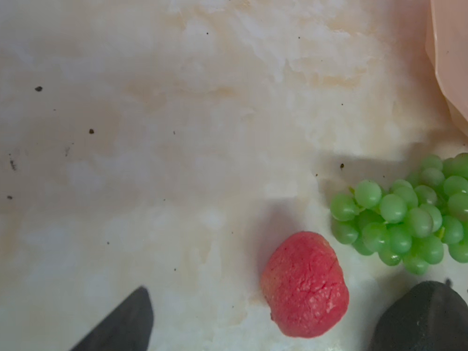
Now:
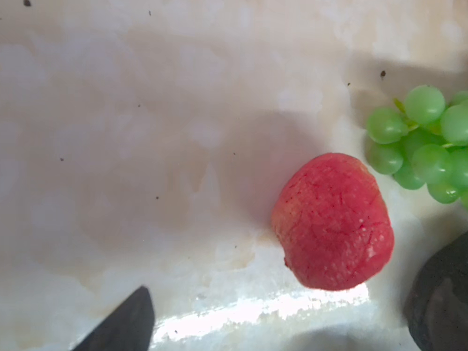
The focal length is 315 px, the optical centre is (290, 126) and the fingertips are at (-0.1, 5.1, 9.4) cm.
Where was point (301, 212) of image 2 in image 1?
[282, 277]
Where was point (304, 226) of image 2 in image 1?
[284, 287]
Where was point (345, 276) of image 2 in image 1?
[314, 324]
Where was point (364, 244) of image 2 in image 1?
[326, 299]
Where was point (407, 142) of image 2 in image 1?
[360, 219]
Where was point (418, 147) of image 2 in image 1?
[366, 224]
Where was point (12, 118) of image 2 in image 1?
[76, 214]
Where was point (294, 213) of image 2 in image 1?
[277, 278]
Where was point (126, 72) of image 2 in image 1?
[156, 176]
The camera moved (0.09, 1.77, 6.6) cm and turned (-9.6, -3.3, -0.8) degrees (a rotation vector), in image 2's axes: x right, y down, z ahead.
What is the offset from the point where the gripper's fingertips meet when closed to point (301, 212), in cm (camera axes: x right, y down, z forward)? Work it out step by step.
Match in image 1: (282, 277)
Lens distortion: small
Corrected for the turn = (282, 277) rotated by (9.6, 3.3, 0.8) degrees = (298, 216)
Parallax in y = 216 - 212 = 4 px, too small to triangulate
Estimated depth: about 13.1 cm
Right of the camera: about 0.5 cm
Down from the camera: about 3.3 cm
Offset = (right, down, depth) - fingertips = (0.5, 3.3, 13.1) - (-0.1, 5.1, 9.4) = (0.6, -1.8, 3.7) cm
Would closing now pinch that exact spot? no
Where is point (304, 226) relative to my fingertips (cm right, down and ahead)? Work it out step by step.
Match in image 1: (284, 287)
Lens distortion: small
Corrected for the turn = (284, 287) rotated by (9.6, 3.3, 0.8) degrees = (300, 225)
Parallax in x = 300 - 304 = -4 px, too small to triangulate
Estimated depth: about 12.9 cm
Right of the camera: about 0.6 cm
Down from the camera: about 3.8 cm
Offset = (right, down, depth) - fingertips = (0.6, 3.8, 12.9) - (-0.1, 5.1, 9.4) = (0.7, -1.3, 3.5) cm
Would closing now pinch that exact spot? no
